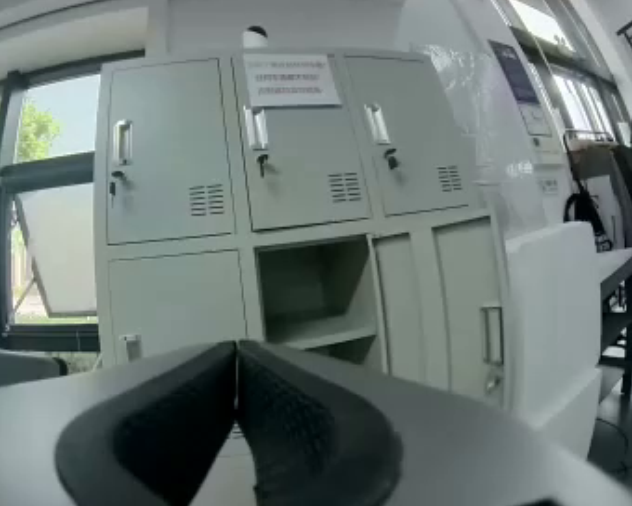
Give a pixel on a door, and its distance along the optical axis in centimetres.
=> (474, 300), 46.8cm
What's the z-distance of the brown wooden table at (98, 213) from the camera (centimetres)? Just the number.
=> Not in view
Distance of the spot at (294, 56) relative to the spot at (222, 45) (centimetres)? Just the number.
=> 71.5
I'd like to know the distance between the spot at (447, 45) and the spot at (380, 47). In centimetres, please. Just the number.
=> 50.6
